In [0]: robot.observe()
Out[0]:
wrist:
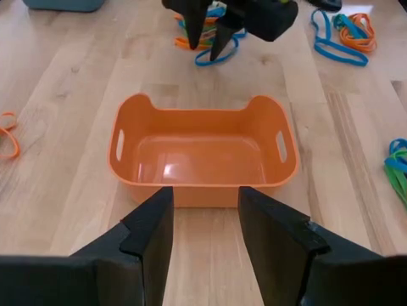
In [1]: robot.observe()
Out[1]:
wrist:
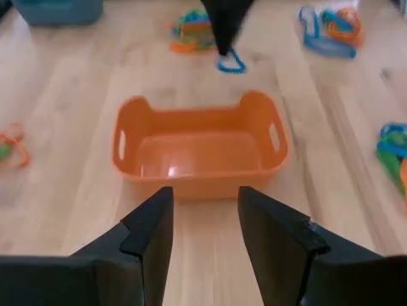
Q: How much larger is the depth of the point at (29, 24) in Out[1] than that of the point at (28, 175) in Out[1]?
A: About 0.182 m further away.
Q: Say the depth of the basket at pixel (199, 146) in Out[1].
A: Estimated at 0.308 m.
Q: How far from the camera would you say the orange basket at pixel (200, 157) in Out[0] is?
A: Maybe 0.288 m.
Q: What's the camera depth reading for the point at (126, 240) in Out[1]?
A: I'd estimate 0.063 m.
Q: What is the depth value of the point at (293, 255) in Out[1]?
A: The depth is 0.067 m.
